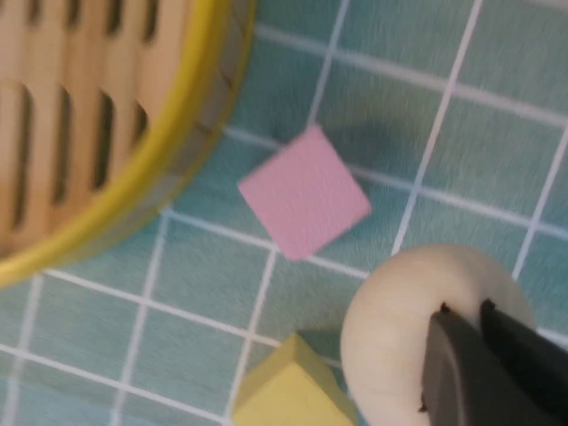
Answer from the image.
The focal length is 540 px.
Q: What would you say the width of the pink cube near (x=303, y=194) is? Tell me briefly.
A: It measures about 35 mm.
